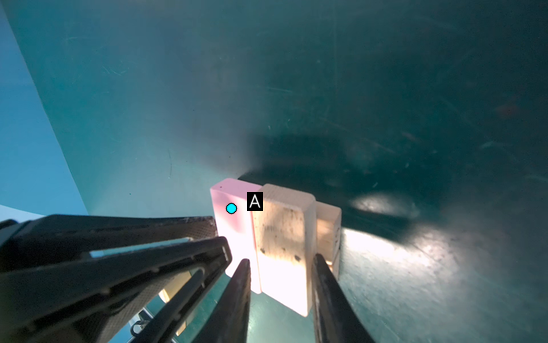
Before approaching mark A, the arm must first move 1 inch to the left and 1 inch up.
